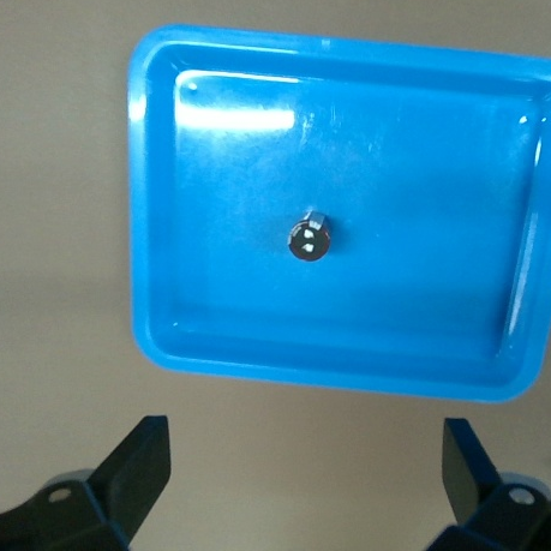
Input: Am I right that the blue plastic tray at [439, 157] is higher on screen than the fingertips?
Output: yes
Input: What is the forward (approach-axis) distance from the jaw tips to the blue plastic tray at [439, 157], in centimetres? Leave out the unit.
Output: 21.4
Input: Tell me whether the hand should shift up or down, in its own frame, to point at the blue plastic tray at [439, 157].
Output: up
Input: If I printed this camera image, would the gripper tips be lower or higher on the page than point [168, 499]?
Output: higher
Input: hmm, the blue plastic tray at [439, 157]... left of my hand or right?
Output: right
